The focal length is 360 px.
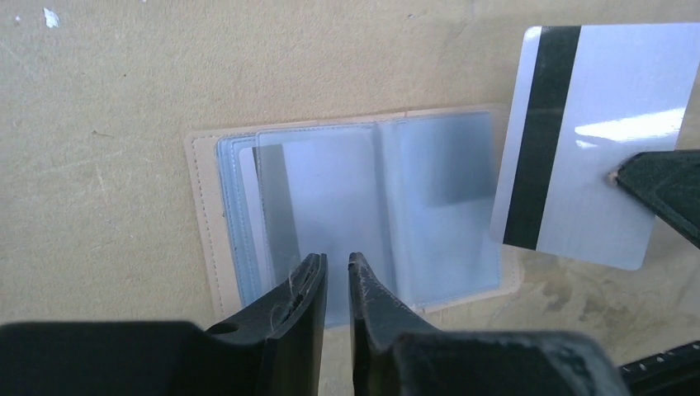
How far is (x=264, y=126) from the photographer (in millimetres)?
161

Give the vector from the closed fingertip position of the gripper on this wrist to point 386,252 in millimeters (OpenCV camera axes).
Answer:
(24, 1, 33)

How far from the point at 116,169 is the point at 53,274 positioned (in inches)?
2.01

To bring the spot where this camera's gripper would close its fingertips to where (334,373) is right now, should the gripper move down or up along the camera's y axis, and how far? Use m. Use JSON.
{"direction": "down", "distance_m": 0.064}

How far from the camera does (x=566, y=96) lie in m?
0.129

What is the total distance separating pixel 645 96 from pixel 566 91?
2.4cm

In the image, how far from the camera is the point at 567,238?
136 millimetres

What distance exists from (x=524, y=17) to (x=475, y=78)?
4.5cm

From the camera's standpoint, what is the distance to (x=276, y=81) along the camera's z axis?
6.36 inches

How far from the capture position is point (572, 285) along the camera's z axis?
0.215 m

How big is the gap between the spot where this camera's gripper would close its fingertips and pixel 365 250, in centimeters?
3.3

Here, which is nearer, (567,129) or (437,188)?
(567,129)

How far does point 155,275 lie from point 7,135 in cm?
7.8

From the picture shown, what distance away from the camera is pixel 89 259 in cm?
15.0

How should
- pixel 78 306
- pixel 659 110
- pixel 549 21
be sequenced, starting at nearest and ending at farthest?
1. pixel 659 110
2. pixel 78 306
3. pixel 549 21

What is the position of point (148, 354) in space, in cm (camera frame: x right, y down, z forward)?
(-1.8, 1.4, 3.1)

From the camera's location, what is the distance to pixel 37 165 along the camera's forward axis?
0.142m

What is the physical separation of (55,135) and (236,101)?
0.073m

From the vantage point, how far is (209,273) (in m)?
0.162

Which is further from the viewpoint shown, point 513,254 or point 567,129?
point 513,254

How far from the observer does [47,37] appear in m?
0.139

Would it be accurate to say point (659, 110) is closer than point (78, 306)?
Yes

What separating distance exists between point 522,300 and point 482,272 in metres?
0.035

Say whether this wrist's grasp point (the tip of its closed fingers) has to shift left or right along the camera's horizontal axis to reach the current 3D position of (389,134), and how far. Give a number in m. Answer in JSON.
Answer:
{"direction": "right", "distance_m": 0.025}

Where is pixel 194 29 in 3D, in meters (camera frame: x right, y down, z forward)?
(-0.069, -0.074, 0.151)

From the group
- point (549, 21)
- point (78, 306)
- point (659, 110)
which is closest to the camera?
point (659, 110)

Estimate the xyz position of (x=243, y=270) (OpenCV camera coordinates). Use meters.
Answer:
(-0.052, 0.032, 0.165)
